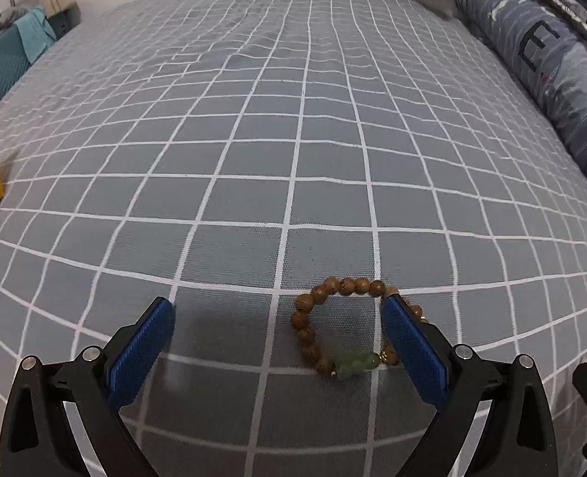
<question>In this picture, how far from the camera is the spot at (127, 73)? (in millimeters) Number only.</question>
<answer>264</answer>
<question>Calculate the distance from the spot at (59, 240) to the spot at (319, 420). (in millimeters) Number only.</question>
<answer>188</answer>
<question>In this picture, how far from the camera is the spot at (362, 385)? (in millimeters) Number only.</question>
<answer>98</answer>
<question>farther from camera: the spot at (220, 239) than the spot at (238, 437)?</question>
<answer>yes</answer>
